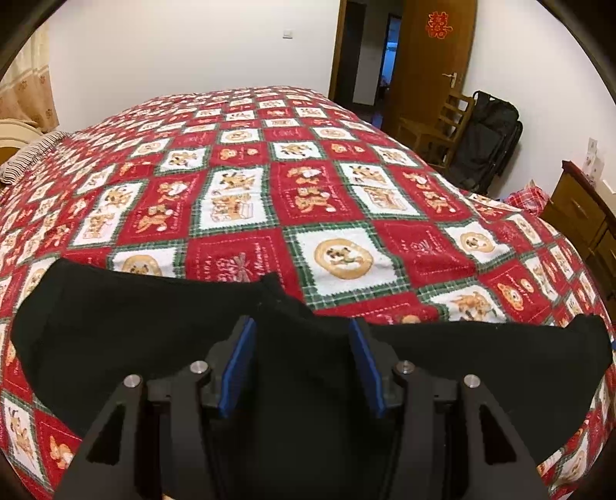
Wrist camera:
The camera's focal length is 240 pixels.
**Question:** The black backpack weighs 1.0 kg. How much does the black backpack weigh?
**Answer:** The black backpack weighs 1.0 kg.

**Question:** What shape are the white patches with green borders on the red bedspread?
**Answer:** Square

**Question:** Determine whether the wooden chair at 435,130 is positioned at a distance of less than 110 centimeters from the camera. Return a boolean.
**Answer:** false

**Question:** The spot at 448,112 is further than the spot at 115,330 by how much?
**Answer:** 130.5 centimeters

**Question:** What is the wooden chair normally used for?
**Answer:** It is used for sitting on.

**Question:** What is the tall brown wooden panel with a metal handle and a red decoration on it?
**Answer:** It is a door.

